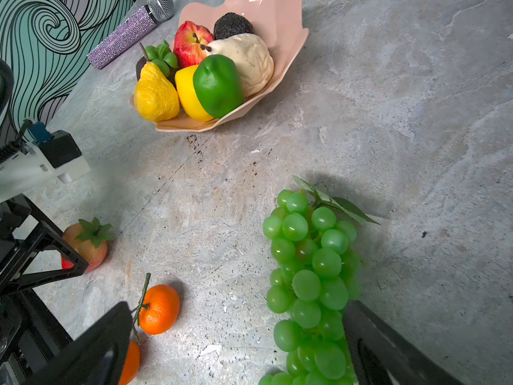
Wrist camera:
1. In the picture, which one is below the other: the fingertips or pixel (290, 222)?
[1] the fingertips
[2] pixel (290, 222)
1
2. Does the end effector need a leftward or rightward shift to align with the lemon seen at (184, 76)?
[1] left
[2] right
1
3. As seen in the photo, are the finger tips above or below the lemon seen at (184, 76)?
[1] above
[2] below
2
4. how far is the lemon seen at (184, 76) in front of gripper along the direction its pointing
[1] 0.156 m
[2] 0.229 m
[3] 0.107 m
2
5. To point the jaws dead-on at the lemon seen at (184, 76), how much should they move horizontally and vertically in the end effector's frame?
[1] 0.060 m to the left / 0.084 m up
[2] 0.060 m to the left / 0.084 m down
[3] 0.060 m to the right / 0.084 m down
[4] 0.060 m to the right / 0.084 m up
1
